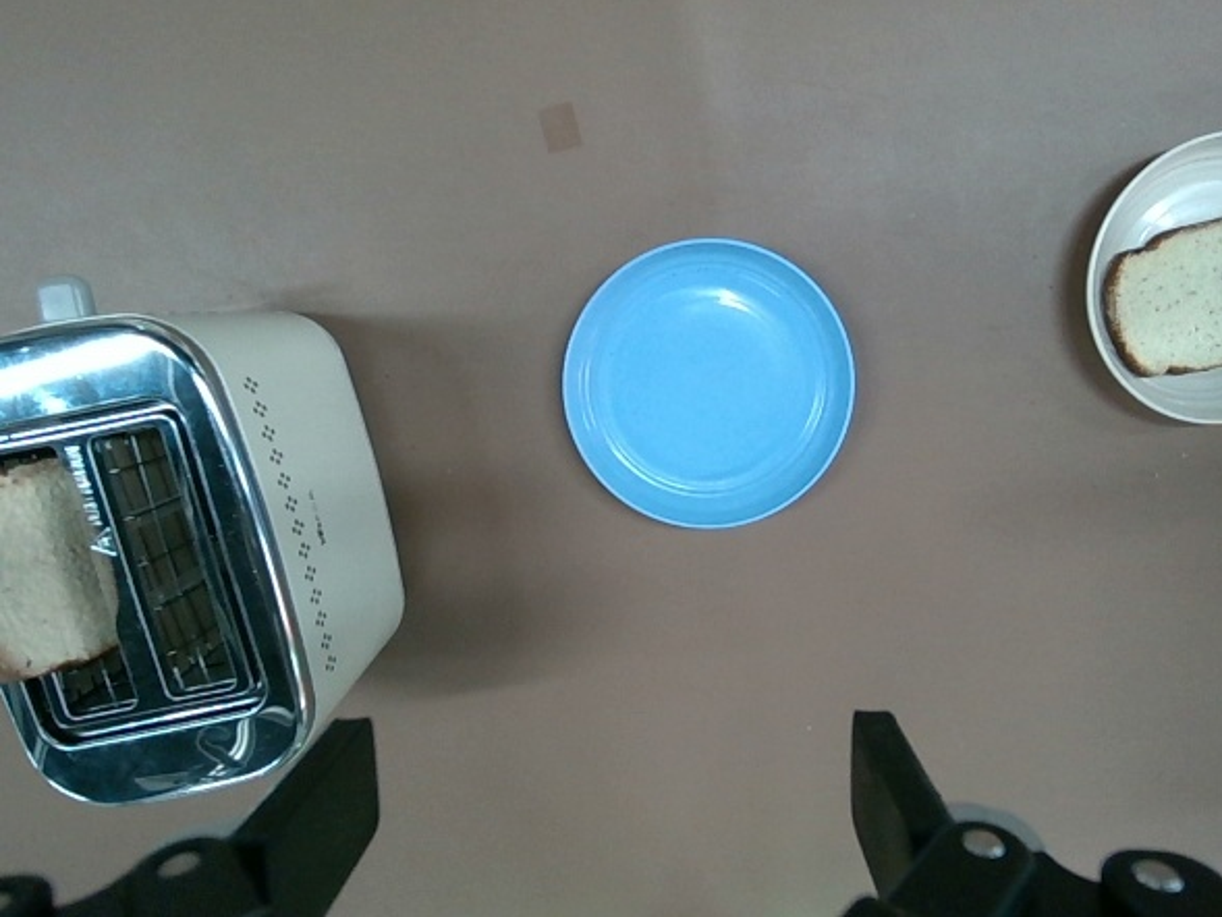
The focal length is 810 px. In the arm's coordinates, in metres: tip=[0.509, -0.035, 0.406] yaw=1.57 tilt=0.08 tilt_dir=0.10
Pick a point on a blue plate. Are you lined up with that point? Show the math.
Blue plate: at (708, 372)
Where the gripper would land: (651, 418)
Gap right in the picture ≈ 0.041 m
Gap up in the picture ≈ 0.032 m
Picture right, in the arm's axes = (cos(yaw), sin(yaw)) = (cos(1.57), sin(1.57)) = (0.001, 1.000)
Picture up, in the arm's axes = (-sin(yaw), cos(yaw)) = (-1.000, 0.001)
Move = gap right * picture right + gap up * picture up = 0.041 * (0.001, 1.000) + 0.032 * (-1.000, 0.001) = (-0.032, 0.041) m
New position = tip + move = (0.509, -0.035) + (-0.032, 0.041) = (0.477, 0.006) m
Distance to move = sqrt((-0.032)^2 + 0.041^2) = 0.052 m
Lined up (within 0.02 m)? 0.052 >= 0.02, so no
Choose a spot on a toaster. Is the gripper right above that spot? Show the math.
Toaster: at (210, 438)
Where the gripper would land: (651, 418)
Gap right in the picture ≈ -0.210 m
Gap up in the picture ≈ 0.023 m (measured in the arm's xy plane; from this camera angle, the point appears below the landing spot)
Picture right, in the arm's axes = (cos(yaw), sin(yaw)) = (cos(1.57), sin(1.57)) = (0.001, 1.000)
Picture up, in the arm's axes = (-sin(yaw), cos(yaw)) = (-1.000, 0.001)
Move = gap right * picture right + gap up * picture up = -0.210 * (0.001, 1.000) + 0.023 * (-1.000, 0.001) = (-0.023, -0.210) m
New position = tip + move = (0.509, -0.035) + (-0.023, -0.210) = (0.486, -0.245) m
Distance to move = sqrt((-0.023)^2 + (-0.210)^2) = 0.211 m
Lined up (within 0.02 m)? 0.211 >= 0.02, so no
